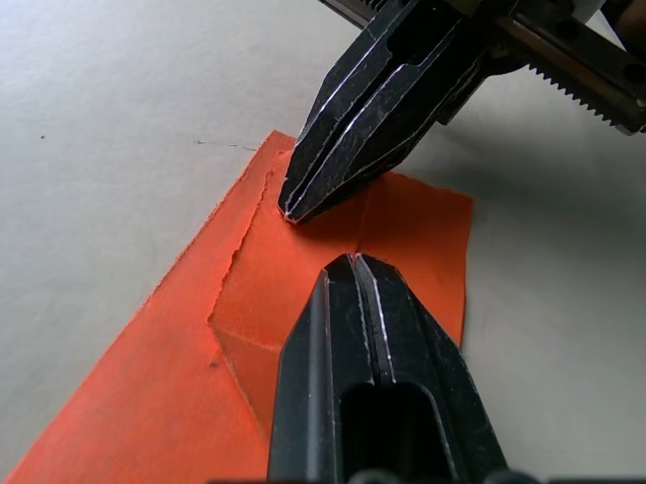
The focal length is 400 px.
* **larger camera distance the spot at pixel (391, 178) or the spot at pixel (166, 197):** The spot at pixel (391, 178)
* **far object the spot at pixel (204, 389) vs the spot at pixel (366, 162):** The spot at pixel (366, 162)
* **farther item, the spot at pixel (341, 323) vs the spot at pixel (106, 208):** The spot at pixel (106, 208)
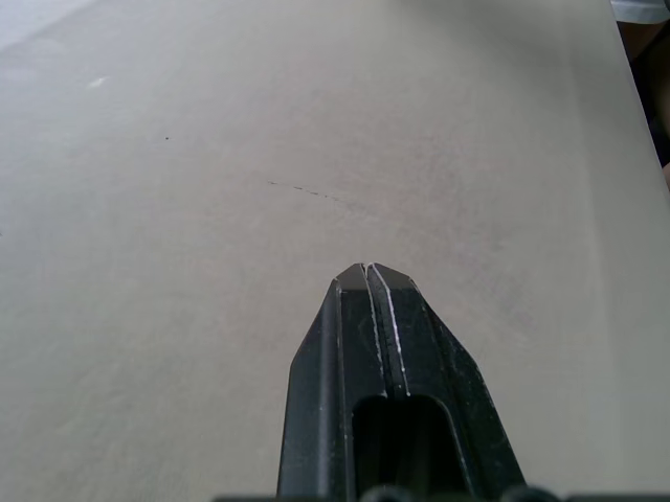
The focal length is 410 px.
* **larger camera distance the spot at pixel (440, 374) or the spot at pixel (139, 428):** The spot at pixel (139, 428)
* **far object the spot at pixel (501, 298) vs the spot at pixel (378, 286):** The spot at pixel (501, 298)
* **farther item, the spot at pixel (430, 222) vs the spot at pixel (178, 251):** The spot at pixel (430, 222)
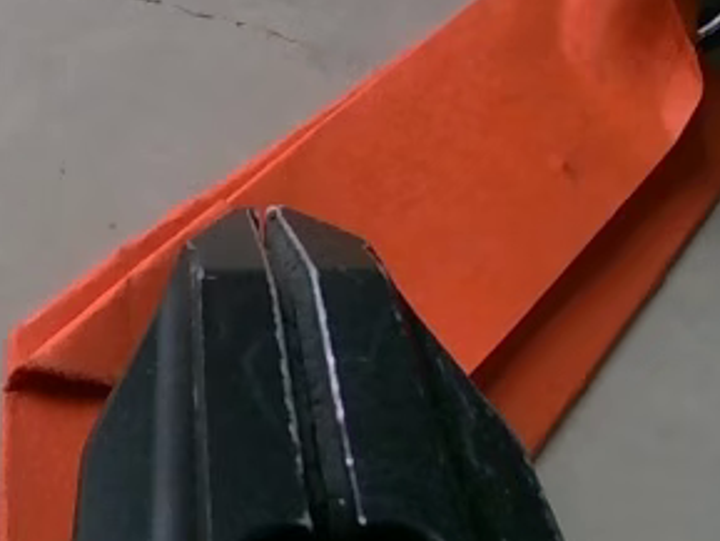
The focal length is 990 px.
* **larger camera distance the spot at pixel (676, 86) or the spot at pixel (46, 447):** The spot at pixel (676, 86)
* **farther item, the spot at pixel (414, 123) vs the spot at pixel (262, 417):** The spot at pixel (414, 123)
